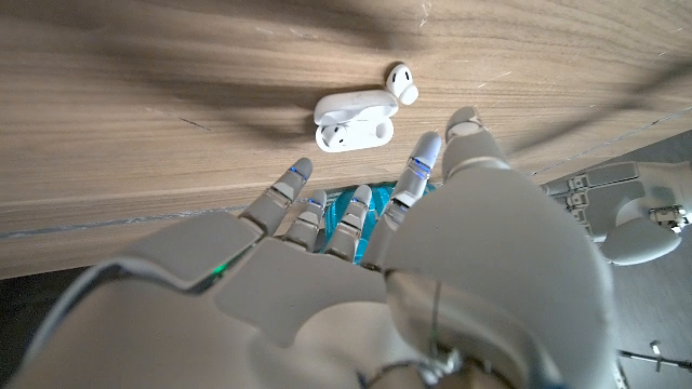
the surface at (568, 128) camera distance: 338mm
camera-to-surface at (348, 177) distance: 330mm
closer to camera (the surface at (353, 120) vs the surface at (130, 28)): The surface at (130, 28)
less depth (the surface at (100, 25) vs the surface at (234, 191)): The surface at (100, 25)
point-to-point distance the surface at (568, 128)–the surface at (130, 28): 466mm
